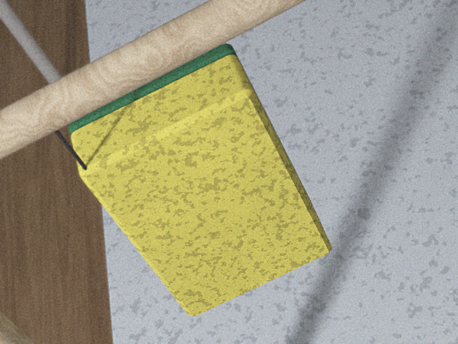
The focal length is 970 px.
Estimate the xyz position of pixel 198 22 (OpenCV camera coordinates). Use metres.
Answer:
(-0.010, -0.047, 0.305)

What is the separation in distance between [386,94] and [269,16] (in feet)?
1.331

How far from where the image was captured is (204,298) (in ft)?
1.322

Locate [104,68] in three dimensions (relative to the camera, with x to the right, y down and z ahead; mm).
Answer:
(-39, -33, 308)

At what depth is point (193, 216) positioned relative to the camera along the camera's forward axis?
14.43 inches

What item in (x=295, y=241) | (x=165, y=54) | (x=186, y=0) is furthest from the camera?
(x=186, y=0)

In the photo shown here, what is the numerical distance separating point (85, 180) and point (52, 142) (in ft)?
5.177

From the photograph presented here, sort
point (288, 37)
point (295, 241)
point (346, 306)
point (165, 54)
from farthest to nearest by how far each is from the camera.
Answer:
point (288, 37)
point (346, 306)
point (295, 241)
point (165, 54)

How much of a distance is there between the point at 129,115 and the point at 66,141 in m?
0.029

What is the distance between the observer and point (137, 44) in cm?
30.8

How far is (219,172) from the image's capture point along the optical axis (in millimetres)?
354

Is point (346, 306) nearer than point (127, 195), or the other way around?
point (127, 195)

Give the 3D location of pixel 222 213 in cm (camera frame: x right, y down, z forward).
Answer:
(-0.2, 1.6, 37.0)

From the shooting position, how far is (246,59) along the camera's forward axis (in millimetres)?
779

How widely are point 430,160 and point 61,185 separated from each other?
1.238 m

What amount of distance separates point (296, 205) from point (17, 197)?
4.963ft

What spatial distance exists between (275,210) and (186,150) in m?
0.053

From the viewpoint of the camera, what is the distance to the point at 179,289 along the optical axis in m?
0.394

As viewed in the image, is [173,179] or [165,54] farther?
[173,179]

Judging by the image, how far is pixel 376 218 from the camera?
63.7 centimetres

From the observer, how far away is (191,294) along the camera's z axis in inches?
15.69

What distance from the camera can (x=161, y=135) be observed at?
0.335m

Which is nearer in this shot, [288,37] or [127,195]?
[127,195]
